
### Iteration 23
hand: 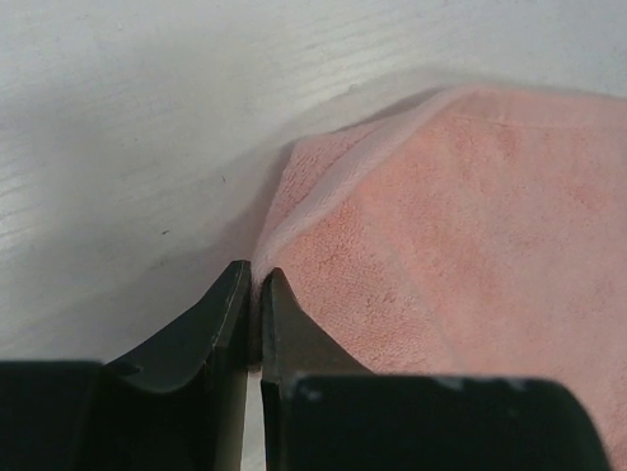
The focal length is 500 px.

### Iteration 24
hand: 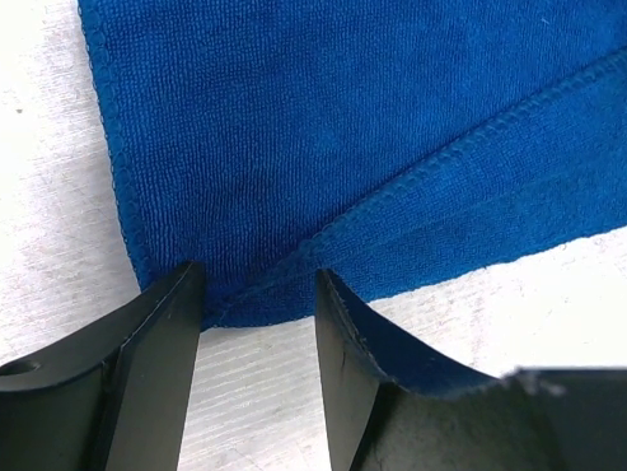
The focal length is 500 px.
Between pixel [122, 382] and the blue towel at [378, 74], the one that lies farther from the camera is the blue towel at [378, 74].
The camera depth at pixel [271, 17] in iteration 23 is 0.17 meters.
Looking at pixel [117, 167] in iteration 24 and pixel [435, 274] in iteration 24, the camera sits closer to pixel [117, 167] in iteration 24.
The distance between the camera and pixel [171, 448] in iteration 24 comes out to 0.11 meters.
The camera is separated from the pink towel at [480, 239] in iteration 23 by 0.23 meters.
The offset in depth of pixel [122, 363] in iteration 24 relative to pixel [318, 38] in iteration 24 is -0.06 meters.
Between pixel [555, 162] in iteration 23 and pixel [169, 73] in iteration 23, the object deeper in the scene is pixel [555, 162] in iteration 23.
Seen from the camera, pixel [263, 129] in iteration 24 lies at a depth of 0.14 meters.
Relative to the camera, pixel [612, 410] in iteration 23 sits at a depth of 0.28 meters.
